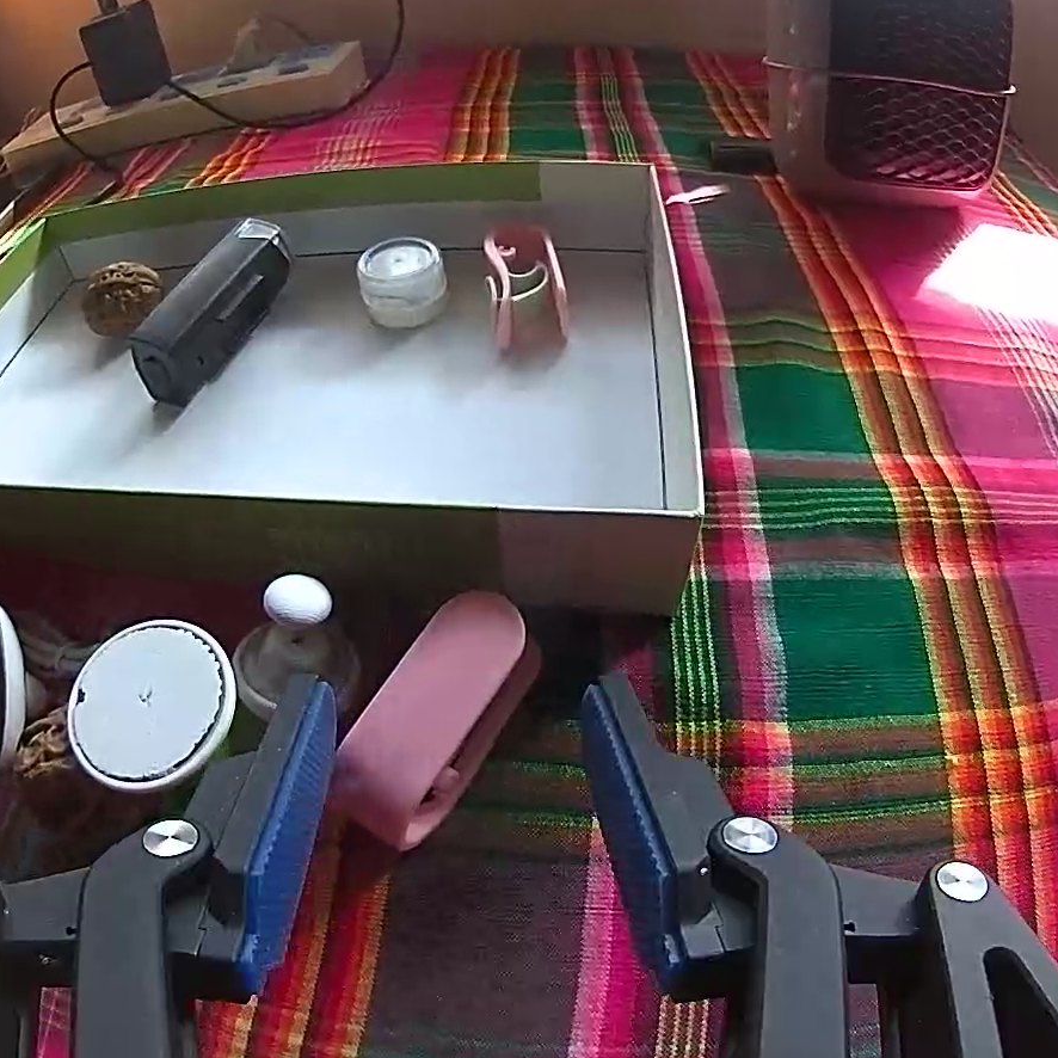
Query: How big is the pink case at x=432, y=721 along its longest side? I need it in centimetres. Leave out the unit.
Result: 4.7
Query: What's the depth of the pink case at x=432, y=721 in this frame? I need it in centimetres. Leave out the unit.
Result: 12.0
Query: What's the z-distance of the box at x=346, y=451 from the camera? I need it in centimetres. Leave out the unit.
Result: 19.4
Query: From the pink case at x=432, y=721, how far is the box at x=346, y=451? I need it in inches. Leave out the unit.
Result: 3.7
